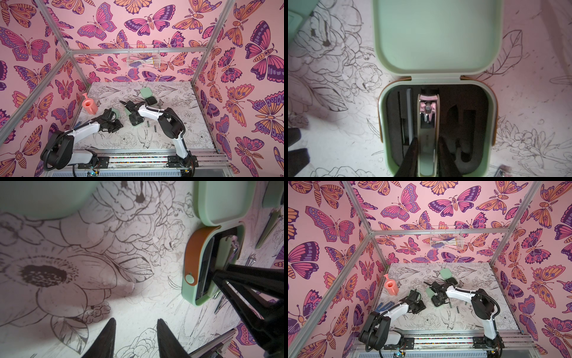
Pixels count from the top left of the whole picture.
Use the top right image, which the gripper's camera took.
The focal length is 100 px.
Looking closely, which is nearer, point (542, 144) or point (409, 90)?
point (409, 90)

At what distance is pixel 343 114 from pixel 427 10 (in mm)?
141

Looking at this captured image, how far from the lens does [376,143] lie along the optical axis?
0.408 ft

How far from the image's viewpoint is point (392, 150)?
0.358 ft

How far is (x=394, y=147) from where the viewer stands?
108mm

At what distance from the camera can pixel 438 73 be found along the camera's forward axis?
88mm

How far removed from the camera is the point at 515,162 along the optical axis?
12.0 centimetres

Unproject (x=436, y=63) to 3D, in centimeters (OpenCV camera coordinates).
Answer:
(0.9, -2.0, 9.2)

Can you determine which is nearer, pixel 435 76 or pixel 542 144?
pixel 435 76

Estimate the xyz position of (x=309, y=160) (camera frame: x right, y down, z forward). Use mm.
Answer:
(-161, 96, 136)

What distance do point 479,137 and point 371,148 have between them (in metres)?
0.128

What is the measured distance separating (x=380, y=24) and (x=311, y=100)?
0.120 metres

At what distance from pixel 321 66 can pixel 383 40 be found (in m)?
0.081

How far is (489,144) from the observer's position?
97mm

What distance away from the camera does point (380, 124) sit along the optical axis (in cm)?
9.8

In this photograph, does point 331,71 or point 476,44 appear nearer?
point 476,44

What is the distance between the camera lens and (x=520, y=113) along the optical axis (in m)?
0.108
